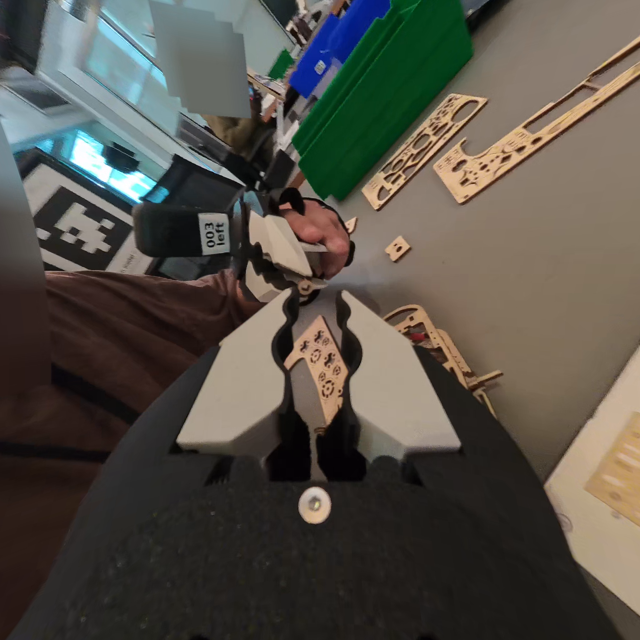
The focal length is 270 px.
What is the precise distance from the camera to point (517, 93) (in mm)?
280

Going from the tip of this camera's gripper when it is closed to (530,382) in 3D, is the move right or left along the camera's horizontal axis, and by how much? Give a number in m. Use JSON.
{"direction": "right", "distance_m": 0.129}

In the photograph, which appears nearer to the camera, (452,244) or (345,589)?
(345,589)

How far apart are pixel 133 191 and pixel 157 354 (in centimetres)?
490.6

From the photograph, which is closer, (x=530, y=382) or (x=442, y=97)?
(x=530, y=382)

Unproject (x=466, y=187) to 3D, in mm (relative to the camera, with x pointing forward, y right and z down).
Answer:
(270, 147, -133)

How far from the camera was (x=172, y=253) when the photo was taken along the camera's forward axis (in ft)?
0.795

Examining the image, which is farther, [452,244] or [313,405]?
[313,405]

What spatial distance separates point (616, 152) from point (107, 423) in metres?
0.489

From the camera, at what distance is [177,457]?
6.1 cm

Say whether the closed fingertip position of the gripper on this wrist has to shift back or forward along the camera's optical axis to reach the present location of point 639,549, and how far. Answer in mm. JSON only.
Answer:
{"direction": "back", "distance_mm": 51}

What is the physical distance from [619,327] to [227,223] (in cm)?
30.2

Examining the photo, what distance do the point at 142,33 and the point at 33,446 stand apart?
5531 mm

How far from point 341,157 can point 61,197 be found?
2.043 ft

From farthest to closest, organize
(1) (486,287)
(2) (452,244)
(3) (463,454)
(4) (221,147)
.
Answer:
(4) (221,147) → (2) (452,244) → (1) (486,287) → (3) (463,454)

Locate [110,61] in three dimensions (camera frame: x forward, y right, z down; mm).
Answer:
(3654, -2856, -3514)

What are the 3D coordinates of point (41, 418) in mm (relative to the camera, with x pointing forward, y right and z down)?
(246, -255, 90)

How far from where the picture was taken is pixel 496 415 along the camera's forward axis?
6.63 inches

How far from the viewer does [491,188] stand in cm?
25.0

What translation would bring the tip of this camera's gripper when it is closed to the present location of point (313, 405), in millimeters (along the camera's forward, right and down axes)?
(147, -6, 111)

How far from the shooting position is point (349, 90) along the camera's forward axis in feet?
1.746

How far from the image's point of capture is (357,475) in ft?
0.713

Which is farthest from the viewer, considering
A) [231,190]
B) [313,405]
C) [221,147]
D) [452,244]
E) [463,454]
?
[221,147]

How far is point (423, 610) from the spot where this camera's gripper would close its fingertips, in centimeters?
12.8

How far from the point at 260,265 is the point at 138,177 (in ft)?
17.045

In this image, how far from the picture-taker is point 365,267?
34.4 cm

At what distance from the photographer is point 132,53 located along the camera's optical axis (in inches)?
144.12
